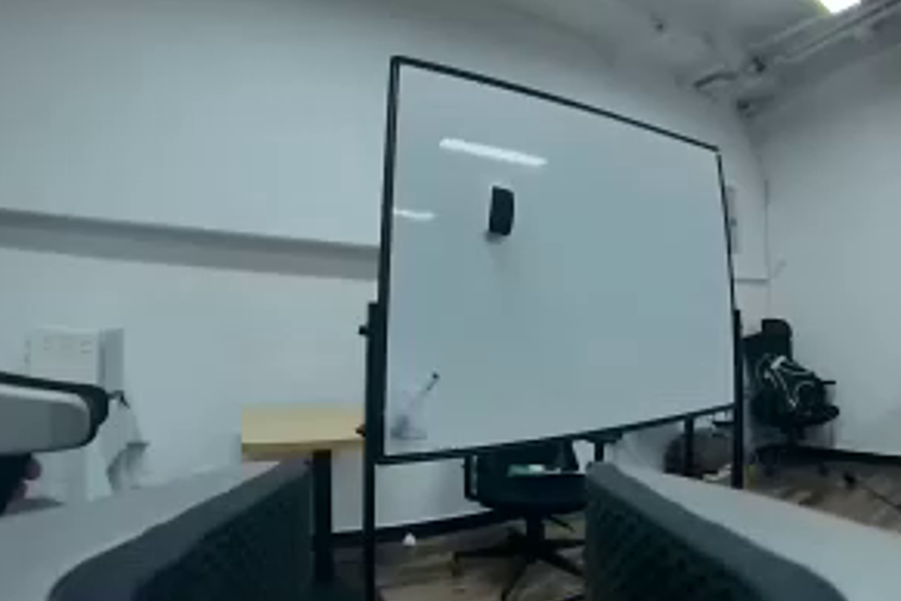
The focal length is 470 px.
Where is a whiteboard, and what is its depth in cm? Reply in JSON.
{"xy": [558, 264], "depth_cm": 117.3}
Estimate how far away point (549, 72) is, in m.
2.97
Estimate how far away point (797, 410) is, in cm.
289.0
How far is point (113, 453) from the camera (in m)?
1.43
